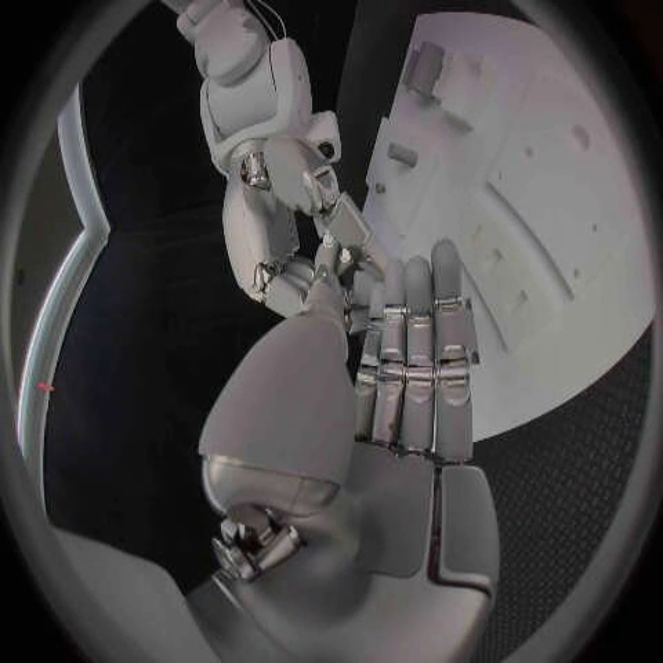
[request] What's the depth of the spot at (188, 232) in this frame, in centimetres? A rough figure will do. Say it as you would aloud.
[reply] ninety-six centimetres
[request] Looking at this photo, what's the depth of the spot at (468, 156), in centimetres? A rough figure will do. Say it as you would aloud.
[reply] thirteen centimetres
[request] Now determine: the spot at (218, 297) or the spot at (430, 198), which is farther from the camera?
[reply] the spot at (218, 297)
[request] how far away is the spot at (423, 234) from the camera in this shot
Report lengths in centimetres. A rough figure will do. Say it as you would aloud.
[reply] twenty-two centimetres
